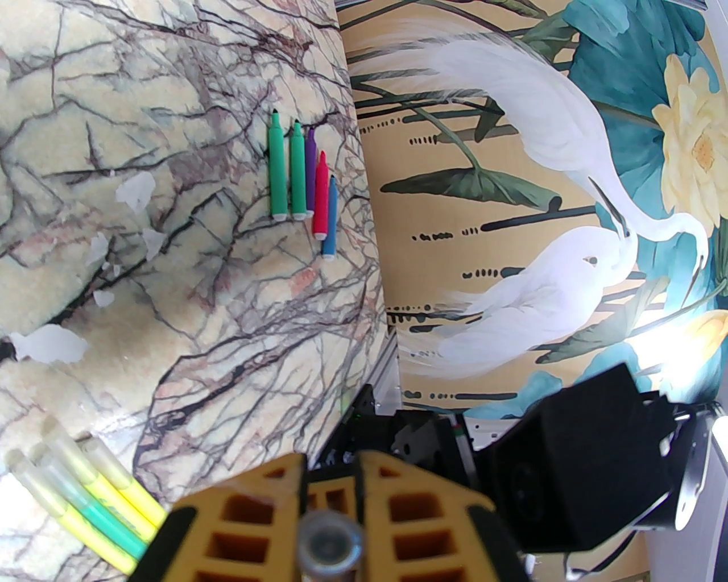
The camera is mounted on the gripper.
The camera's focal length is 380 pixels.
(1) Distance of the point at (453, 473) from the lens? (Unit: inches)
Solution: about 5.0 inches
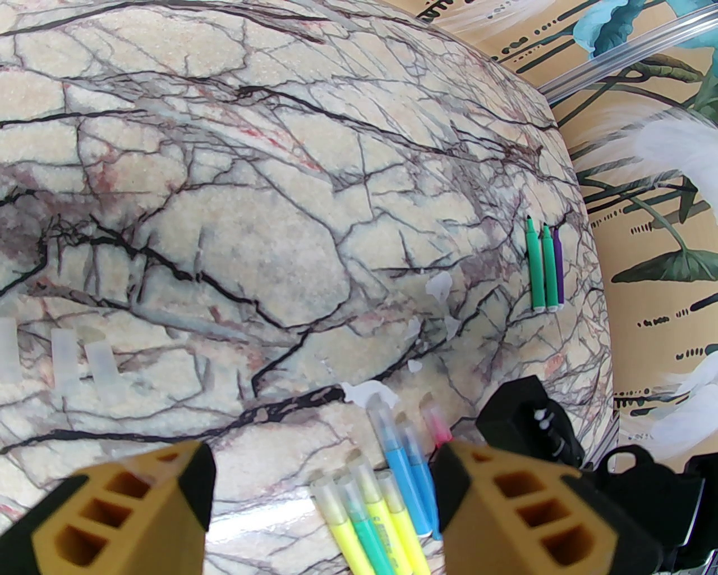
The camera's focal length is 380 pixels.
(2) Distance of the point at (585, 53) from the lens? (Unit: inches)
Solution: about 19.8 inches
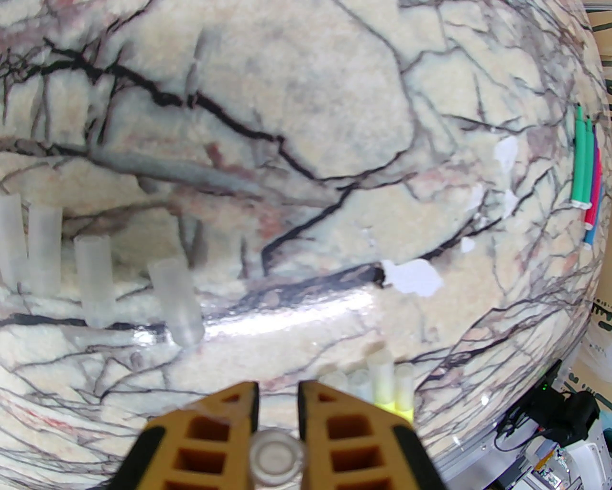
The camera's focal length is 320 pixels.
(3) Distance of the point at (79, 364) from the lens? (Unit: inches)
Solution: about 4.8 inches
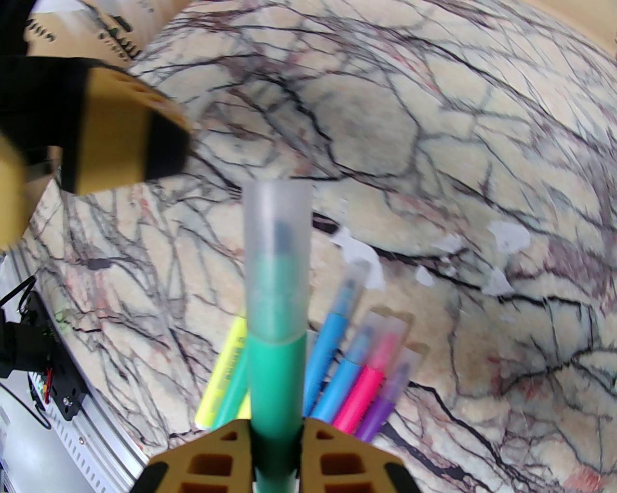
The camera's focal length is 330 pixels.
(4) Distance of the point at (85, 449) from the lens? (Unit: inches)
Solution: about 10.5 inches
